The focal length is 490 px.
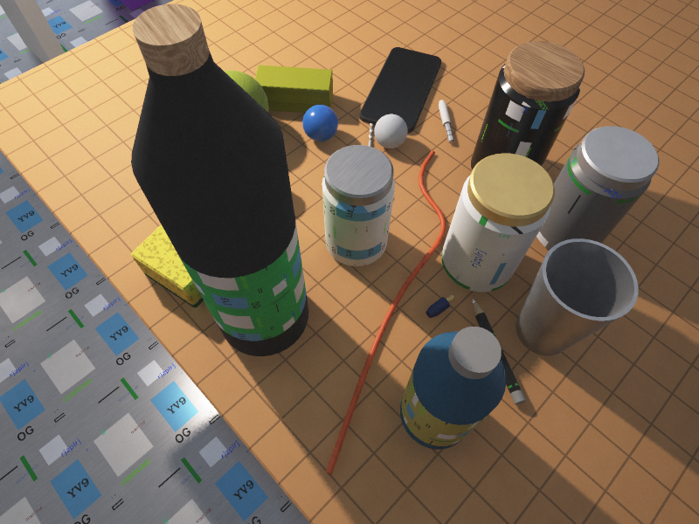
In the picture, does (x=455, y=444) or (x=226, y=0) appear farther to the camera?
(x=226, y=0)

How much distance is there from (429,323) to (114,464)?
38.88 inches

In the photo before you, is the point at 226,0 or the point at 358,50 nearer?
the point at 358,50

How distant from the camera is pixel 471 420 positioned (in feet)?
1.09

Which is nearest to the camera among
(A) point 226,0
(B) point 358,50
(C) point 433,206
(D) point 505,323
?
(D) point 505,323

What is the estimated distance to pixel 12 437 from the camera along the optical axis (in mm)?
1163

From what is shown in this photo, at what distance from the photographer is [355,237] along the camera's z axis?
46.2cm

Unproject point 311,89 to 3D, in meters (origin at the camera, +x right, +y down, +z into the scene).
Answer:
(-0.046, -0.209, 0.597)

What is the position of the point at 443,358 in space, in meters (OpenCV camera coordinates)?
(0.062, 0.063, 0.323)

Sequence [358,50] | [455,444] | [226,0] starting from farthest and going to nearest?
[226,0], [358,50], [455,444]

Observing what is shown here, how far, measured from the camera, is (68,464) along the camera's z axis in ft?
3.72

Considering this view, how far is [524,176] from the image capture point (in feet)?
1.35

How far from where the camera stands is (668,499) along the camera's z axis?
40.6 centimetres

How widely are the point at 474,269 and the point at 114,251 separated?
0.37 m

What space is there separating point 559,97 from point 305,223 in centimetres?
28.0

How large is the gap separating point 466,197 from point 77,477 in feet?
3.75

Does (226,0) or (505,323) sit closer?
(505,323)

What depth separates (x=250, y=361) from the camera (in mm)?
462

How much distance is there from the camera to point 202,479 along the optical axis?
112.2 centimetres

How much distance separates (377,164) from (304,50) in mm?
349

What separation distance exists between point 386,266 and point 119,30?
1.778ft

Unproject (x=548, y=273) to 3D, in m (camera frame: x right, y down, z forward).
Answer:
(0.177, 0.010, 0.438)

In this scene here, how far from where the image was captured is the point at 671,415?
441 mm
